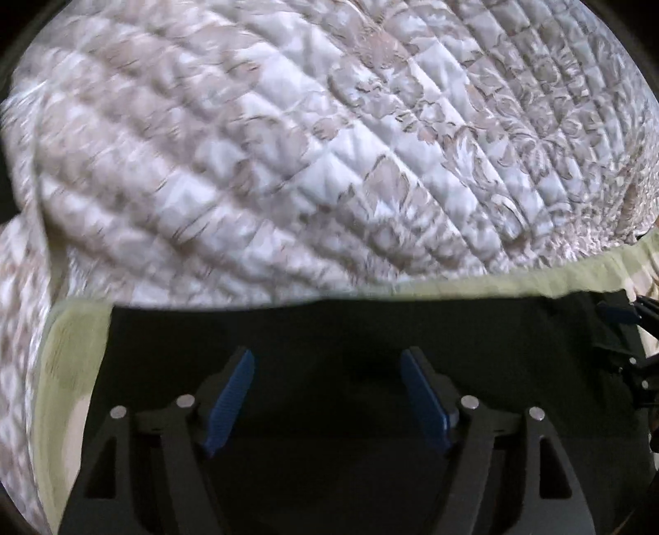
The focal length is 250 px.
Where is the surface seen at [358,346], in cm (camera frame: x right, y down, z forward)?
(2.1, 4.0, 15.5)

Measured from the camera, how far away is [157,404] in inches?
4.90

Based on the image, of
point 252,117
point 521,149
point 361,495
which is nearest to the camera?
point 361,495

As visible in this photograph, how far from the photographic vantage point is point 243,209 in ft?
0.523

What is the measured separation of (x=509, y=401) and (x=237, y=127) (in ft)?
0.813

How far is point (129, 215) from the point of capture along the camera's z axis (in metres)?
0.141

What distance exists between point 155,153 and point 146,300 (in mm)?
123

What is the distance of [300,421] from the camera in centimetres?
12.8

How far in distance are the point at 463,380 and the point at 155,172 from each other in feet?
0.794

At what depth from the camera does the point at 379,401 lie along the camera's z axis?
0.133 m

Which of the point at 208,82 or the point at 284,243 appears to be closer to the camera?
the point at 208,82

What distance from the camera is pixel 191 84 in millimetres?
104

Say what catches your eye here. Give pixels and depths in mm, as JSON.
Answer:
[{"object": "thick quilted cover", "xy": [330, 144], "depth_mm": 144}, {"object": "black pants", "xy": [371, 329], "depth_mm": 162}]

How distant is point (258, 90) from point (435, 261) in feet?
0.638

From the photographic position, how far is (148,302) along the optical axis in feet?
0.585

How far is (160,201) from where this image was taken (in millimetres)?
141

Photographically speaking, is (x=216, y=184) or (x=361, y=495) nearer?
(x=361, y=495)

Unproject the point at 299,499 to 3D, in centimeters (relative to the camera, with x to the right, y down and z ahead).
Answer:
(-1.4, 11.6, 9.8)
